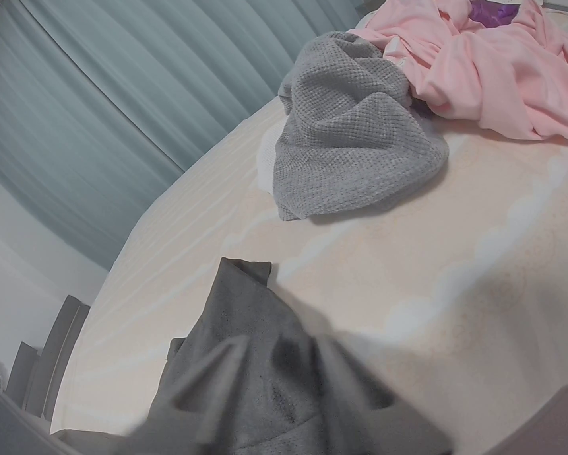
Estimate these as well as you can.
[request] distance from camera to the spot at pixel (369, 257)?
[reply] 118 millimetres
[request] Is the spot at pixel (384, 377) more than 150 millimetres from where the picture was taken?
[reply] Nope
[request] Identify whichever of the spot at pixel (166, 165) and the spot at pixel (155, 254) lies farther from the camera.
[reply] The spot at pixel (166, 165)
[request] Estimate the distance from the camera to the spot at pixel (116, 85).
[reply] 888 millimetres
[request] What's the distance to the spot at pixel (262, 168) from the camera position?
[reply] 222 millimetres
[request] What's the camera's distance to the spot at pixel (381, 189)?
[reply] 114 millimetres
